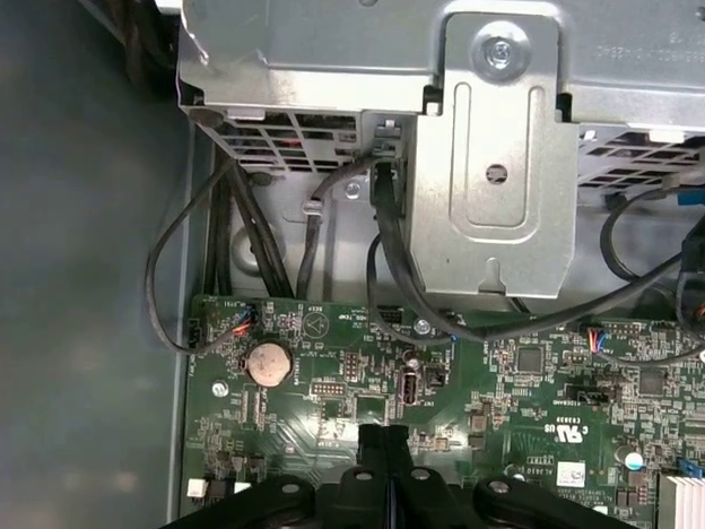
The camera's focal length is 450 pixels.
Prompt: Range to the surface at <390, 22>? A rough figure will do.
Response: 134 mm

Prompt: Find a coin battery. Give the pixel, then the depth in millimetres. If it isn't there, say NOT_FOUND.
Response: <268, 362>, 207 mm

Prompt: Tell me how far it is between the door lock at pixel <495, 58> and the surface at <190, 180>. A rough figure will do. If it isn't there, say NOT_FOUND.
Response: NOT_FOUND

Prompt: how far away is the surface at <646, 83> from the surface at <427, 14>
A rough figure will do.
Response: 69 mm

